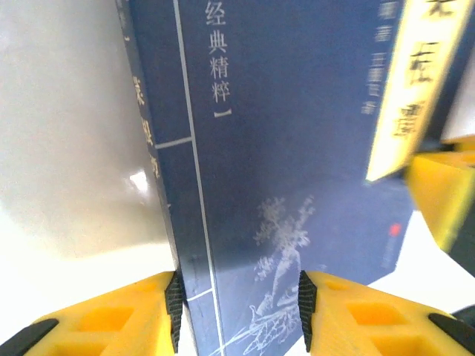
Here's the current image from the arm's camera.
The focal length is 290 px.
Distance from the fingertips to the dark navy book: 6 cm.
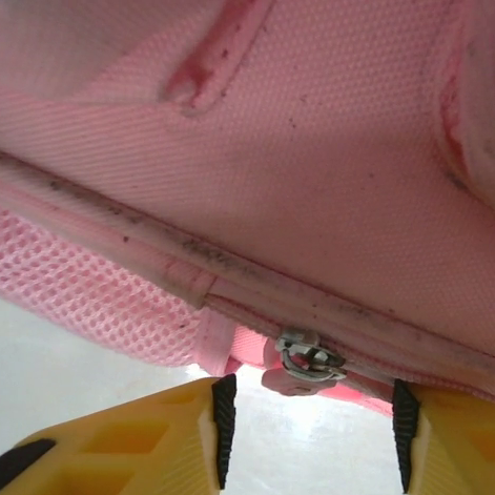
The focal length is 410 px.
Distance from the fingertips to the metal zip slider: 2 cm.
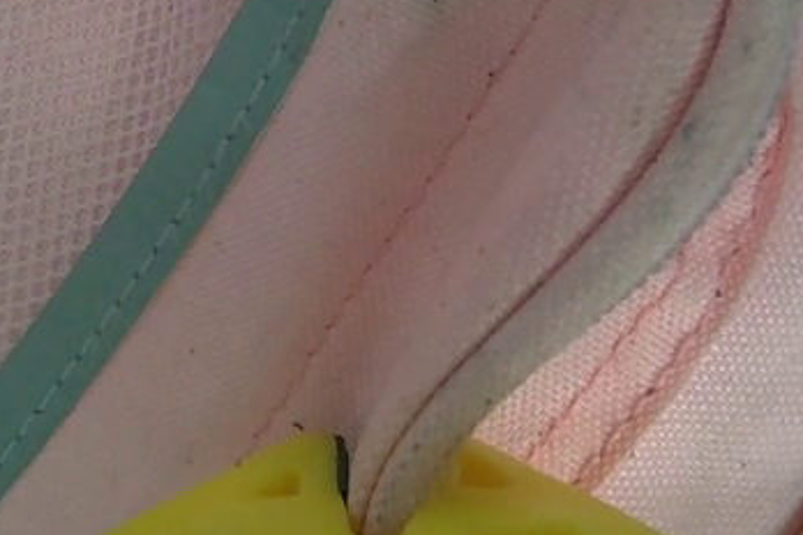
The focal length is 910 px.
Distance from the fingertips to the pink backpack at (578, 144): 4 cm.
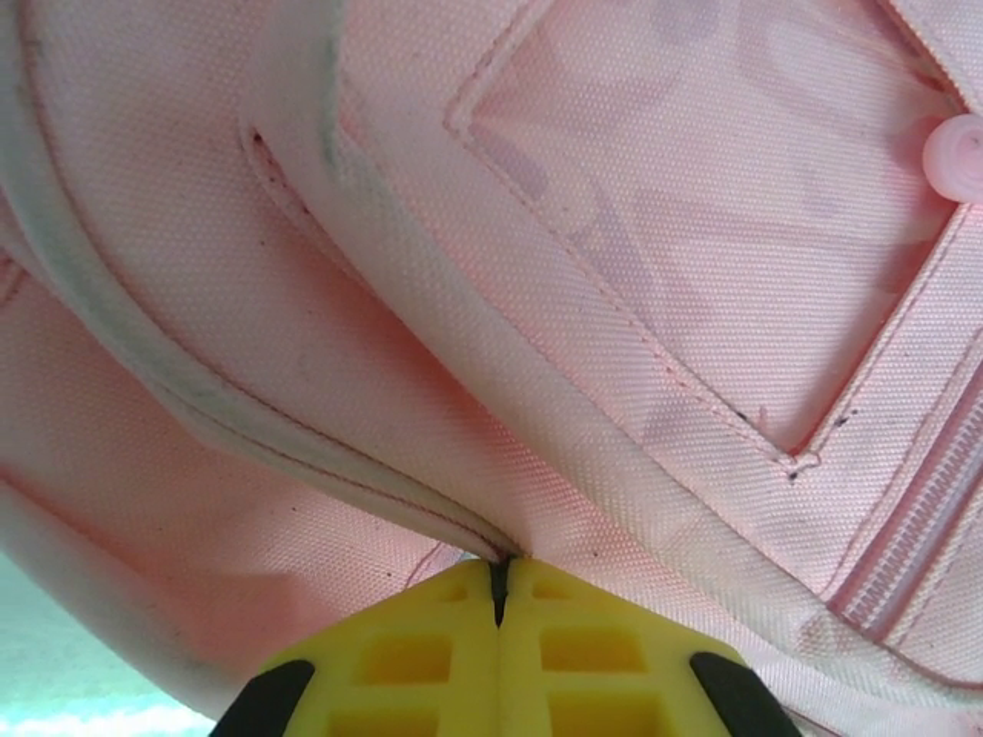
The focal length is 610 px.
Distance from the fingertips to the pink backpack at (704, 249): 6 cm.
